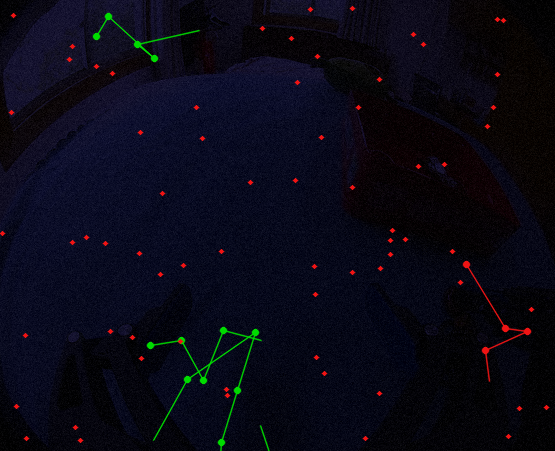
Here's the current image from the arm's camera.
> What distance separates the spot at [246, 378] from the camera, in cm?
11
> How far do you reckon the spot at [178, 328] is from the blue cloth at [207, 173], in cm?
17
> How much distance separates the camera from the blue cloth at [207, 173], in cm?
22
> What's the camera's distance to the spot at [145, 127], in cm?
29
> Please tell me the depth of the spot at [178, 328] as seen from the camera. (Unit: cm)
9
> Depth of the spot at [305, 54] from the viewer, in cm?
190
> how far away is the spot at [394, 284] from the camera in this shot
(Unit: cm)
16
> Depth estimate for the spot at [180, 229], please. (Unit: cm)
17
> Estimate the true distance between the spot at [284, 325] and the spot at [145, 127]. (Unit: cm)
38
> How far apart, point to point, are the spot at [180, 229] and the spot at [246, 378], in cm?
13
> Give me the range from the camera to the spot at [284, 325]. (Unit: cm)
13
